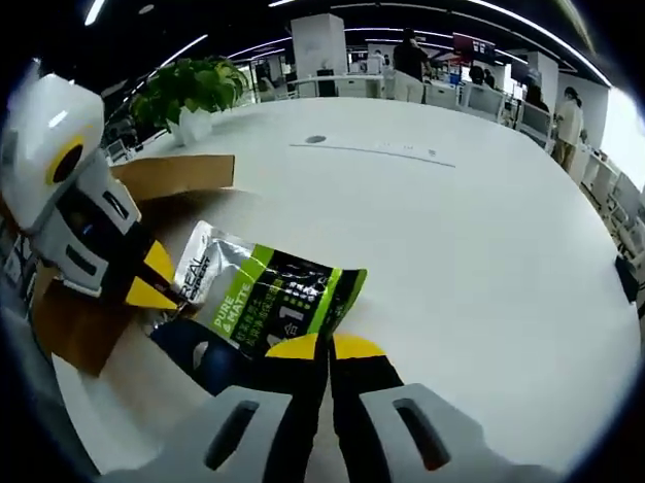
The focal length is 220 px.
The distance from the camera to the cardboard box at (169, 176) is 160 mm.
The distance from the camera to the potted plant at (190, 94) is 407 mm.
The distance from the camera to point (453, 265) is 157 mm.
